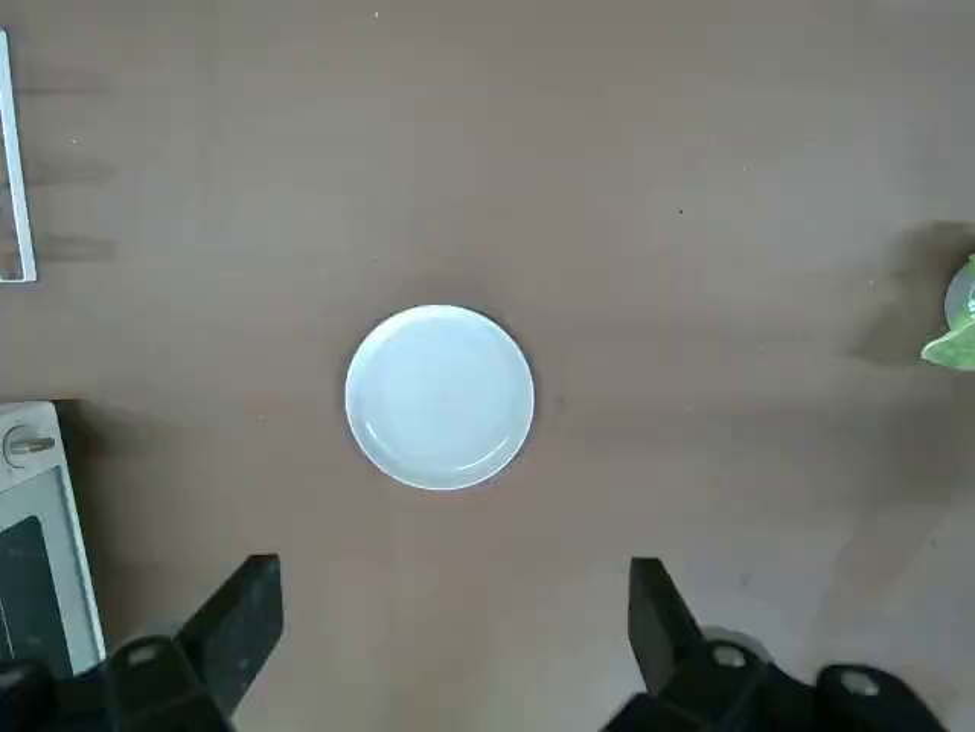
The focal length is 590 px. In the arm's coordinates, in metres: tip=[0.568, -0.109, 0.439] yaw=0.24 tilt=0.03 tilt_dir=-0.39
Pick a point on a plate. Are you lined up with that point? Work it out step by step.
Plate: pixel (437, 382)
Going straight down, the gripper lands at: (479, 363)
Offset right in the image: about -0.040 m
Offset up in the image: about -0.018 m
Image right, in the arm's axes = (cos(yaw), sin(yaw)) = (cos(0.24), sin(0.24)) = (0.971, 0.238)
Image up, in the arm's axes = (-sin(yaw), cos(yaw)) = (-0.238, 0.971)
Move = offset right * image right + offset up * image up = -0.040 * (0.971, 0.238) + (-0.018) * (-0.238, 0.971) = (-0.035, -0.027) m
New position = tip + move = (0.568, -0.109) + (-0.035, -0.027) = (0.533, -0.136) m
Distance to move = sqrt((-0.035)^2 + (-0.027)^2) = 0.044 m
Lined up (within 0.02 m)? 0.044 >= 0.02, so no
